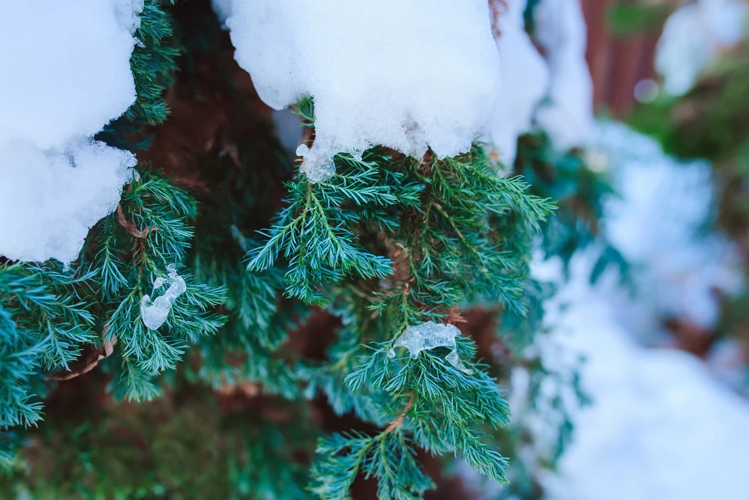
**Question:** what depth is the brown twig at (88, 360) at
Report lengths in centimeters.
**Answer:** 23.0

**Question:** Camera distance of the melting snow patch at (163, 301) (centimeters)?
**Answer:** 19.5

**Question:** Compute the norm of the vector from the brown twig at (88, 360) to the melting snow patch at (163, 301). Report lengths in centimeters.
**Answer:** 6.2

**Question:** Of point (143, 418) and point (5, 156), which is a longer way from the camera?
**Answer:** point (143, 418)

